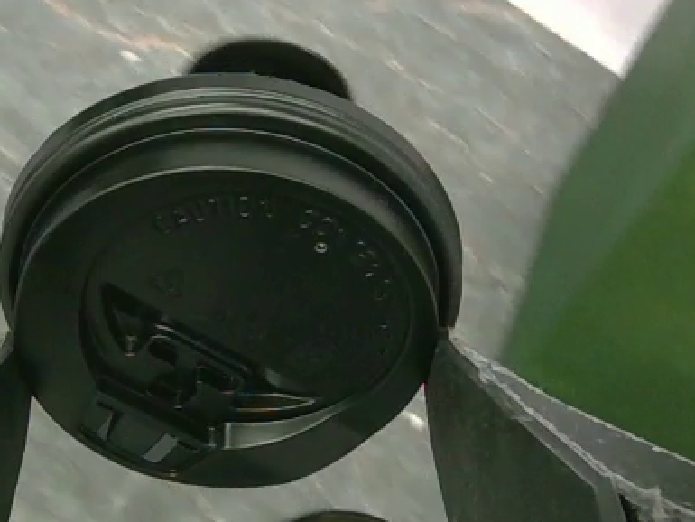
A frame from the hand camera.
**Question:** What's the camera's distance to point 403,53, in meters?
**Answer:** 0.628

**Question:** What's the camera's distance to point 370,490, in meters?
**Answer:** 0.404

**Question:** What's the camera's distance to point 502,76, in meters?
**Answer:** 0.637

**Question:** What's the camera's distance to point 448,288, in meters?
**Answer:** 0.141

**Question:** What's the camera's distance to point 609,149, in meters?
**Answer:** 0.433

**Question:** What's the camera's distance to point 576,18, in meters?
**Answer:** 0.692

